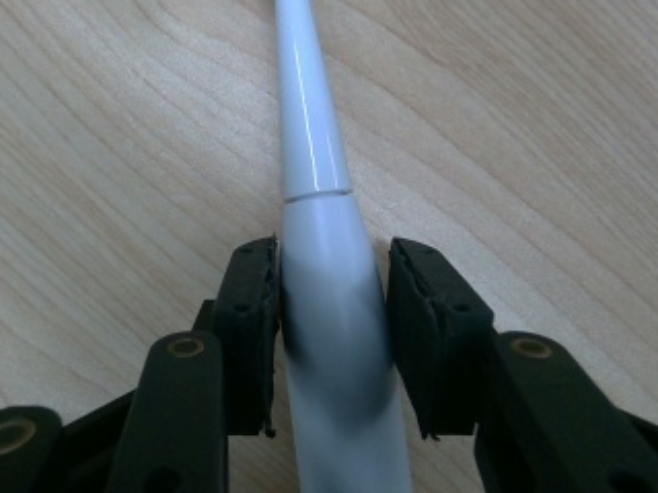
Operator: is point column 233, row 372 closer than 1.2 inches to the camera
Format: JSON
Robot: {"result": false}
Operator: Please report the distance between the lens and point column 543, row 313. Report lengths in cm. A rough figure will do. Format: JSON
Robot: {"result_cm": 12}
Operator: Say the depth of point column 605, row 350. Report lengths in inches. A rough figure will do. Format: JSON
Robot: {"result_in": 5}
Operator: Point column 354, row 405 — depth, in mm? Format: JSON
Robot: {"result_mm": 82}
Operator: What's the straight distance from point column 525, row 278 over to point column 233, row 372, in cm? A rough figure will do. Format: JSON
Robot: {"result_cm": 8}
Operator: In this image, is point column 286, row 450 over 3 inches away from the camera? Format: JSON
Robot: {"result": true}
